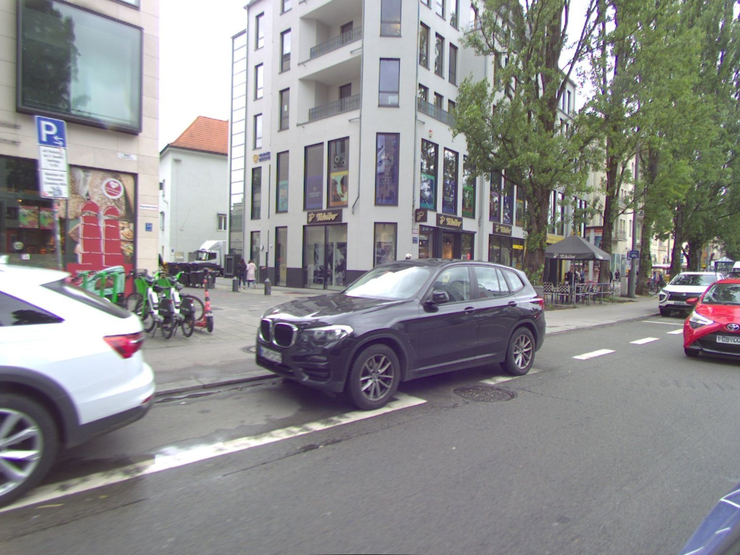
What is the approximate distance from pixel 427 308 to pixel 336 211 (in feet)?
61.8

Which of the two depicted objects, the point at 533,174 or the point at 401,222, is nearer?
the point at 533,174

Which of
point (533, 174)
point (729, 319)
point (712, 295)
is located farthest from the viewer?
point (533, 174)

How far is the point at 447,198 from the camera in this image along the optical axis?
2572 cm

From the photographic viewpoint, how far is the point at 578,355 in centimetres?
845

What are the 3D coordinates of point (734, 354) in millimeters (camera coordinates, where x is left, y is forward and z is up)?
(-6208, 7881, -1263)

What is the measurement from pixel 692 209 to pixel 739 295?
1235 inches

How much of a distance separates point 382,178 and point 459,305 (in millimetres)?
17807

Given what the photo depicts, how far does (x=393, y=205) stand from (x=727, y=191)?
116 feet

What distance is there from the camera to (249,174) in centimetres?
3245

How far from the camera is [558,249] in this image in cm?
2047

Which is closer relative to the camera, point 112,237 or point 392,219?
point 112,237

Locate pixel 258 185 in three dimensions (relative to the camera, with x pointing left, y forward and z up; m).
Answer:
(8.02, 32.85, 6.39)

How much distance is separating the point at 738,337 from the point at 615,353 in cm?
187

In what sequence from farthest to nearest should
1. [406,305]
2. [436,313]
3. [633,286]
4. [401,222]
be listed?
[633,286], [401,222], [436,313], [406,305]

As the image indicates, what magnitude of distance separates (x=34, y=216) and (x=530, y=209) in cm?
1701

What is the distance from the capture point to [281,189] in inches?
1077

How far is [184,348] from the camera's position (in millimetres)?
7614

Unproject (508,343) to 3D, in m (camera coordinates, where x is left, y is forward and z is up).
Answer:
(-2.00, 6.64, -0.92)

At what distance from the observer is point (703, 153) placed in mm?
26033

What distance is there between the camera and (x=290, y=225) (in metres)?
26.7

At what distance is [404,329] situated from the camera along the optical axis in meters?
5.26

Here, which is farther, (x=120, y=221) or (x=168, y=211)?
(x=168, y=211)
